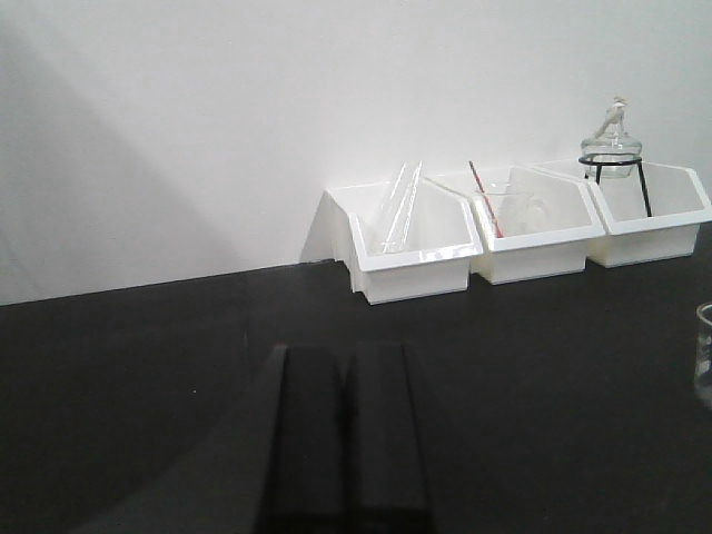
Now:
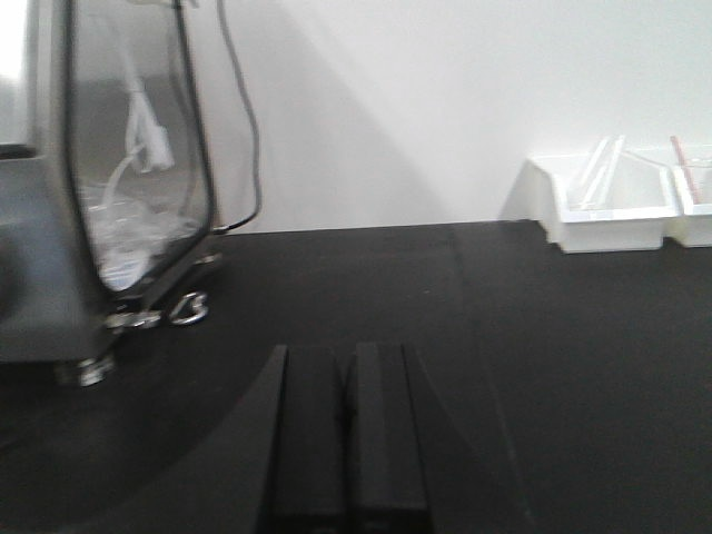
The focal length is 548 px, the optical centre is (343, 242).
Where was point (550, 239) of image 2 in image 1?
[353, 287]
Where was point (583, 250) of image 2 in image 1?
[388, 299]
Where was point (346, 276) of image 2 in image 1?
[88, 372]
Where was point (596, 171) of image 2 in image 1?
[398, 202]
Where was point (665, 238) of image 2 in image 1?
[471, 275]
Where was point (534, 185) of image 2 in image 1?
[335, 221]
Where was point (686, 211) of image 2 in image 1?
[490, 247]
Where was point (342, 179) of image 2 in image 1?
[98, 227]
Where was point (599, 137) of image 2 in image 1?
[397, 164]
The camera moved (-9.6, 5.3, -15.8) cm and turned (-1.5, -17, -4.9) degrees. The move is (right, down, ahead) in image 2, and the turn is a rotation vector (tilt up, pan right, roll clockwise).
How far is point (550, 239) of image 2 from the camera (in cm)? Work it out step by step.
In image 1: (353, 287)
Lens distortion: small
With the camera's turn undone = (353, 287) rotated by (1.5, 17, 4.9) degrees = (518, 282)
Parallax in y = 282 − 239 = 43 px
Pixels from centre = 282 − 242 = 40 px
Depth = (focal length × move down − pixels from centre × move ahead) ÷ parallax = (548 × 5.3 − 40 × (-15.8)) ÷ 43 = (2904.4 − (-632)) ÷ 43 = 3536.4 ÷ 43 = 82.2 cm
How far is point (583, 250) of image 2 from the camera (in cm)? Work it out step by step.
In image 1: (388, 299)
Lens distortion: small
With the camera's turn undone = (388, 299) rotated by (1.5, 17, 4.9) degrees = (555, 299)
Parallax in y = 299 − 250 = 49 px
Pixels from centre = 299 − 242 = 57 px
Depth = (focal length × move down − pixels from centre × move ahead) ÷ parallax = (548 × 5.3 − 57 × (-15.8)) ÷ 49 = (2904.4 − (-900.6)) ÷ 49 = 3805 ÷ 49 = 77.7 cm
